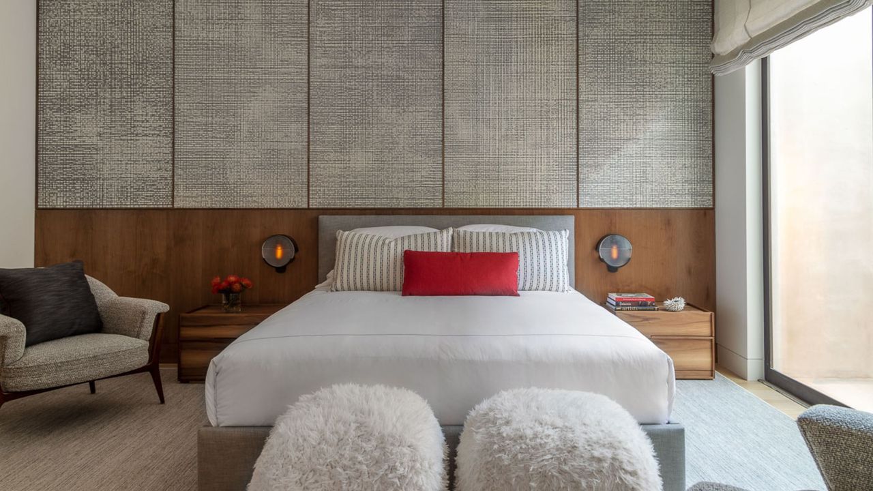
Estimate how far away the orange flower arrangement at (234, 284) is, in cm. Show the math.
Edges: (211, 284), (252, 284)
Real size ≈ 27.7 cm
Apparent size = 252 − 211 = 41 px
Focal length ≈ 490 px
Distance = focal length × real size ÷ apparent size = 490 × 27.7 ÷ 41 = 331.0 cm
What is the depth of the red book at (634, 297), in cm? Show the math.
Edges: (607, 297), (654, 297)
Real size ≈ 31.3 cm
Apparent size = 654 − 607 = 47 px
Distance = focal length × real size ÷ apparent size = 490 × 31.3 ÷ 47 = 326.3 cm
